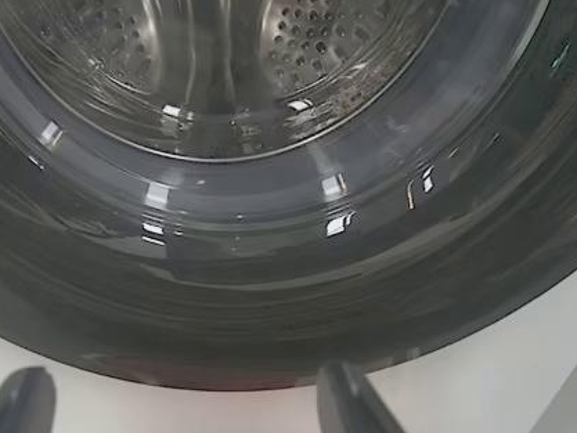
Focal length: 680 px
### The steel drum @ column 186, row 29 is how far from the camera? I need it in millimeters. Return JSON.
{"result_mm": 393}

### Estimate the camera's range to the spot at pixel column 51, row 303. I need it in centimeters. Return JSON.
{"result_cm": 38}

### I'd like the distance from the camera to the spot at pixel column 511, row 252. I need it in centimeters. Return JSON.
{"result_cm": 40}

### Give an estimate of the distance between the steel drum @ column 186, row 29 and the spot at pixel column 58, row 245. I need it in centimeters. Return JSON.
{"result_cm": 14}

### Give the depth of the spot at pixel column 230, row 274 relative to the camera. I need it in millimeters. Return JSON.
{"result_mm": 397}

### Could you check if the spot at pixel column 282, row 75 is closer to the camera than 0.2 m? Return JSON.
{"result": false}

